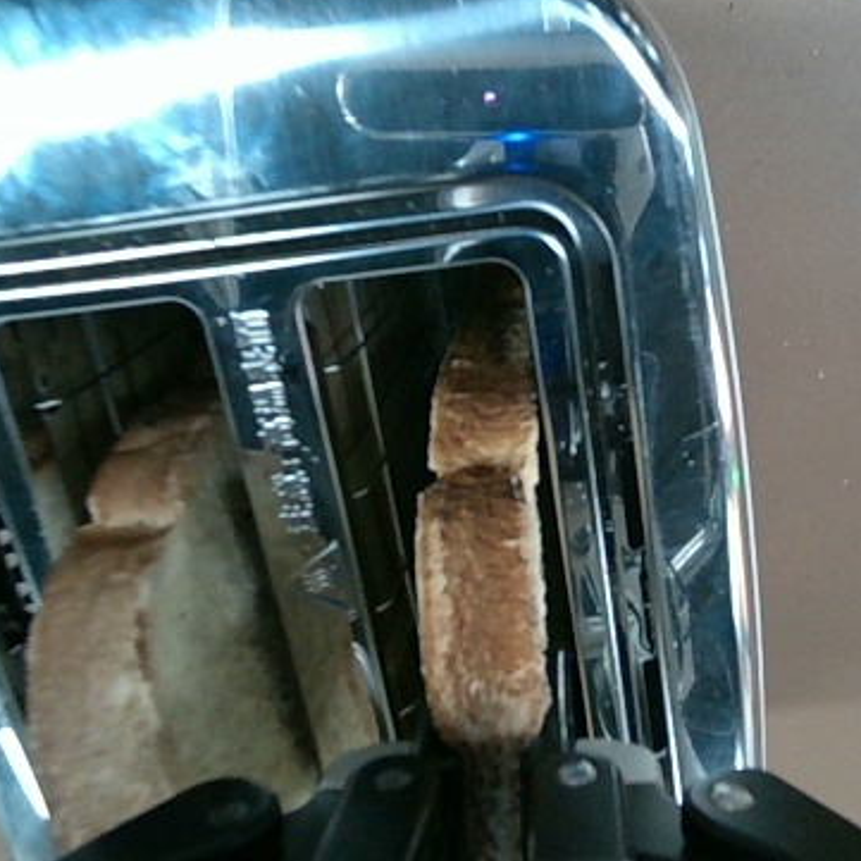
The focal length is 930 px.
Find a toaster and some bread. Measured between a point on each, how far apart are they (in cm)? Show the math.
Toaster: at (242, 144), depth ~ 13.6 cm
Bread: at (158, 673), depth ~ 13.4 cm
Offset across the image ~ 7.9 cm
Depth offset = 13.6 - 13.4 = 0.2 cm
Distance = sqrt(offset across the image**2 + depth offset**2) = sqrt(7.9**2 + 0.2**2) = 7.9 cm
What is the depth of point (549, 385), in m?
0.151
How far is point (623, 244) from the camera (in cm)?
14.2
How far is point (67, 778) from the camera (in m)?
0.132
